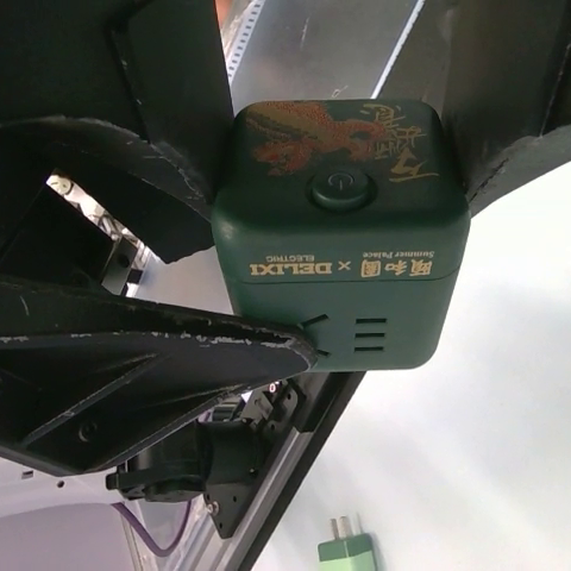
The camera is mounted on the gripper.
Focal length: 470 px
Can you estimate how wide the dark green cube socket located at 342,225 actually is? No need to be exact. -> 5 cm
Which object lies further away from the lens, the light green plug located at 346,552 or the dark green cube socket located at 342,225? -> the light green plug
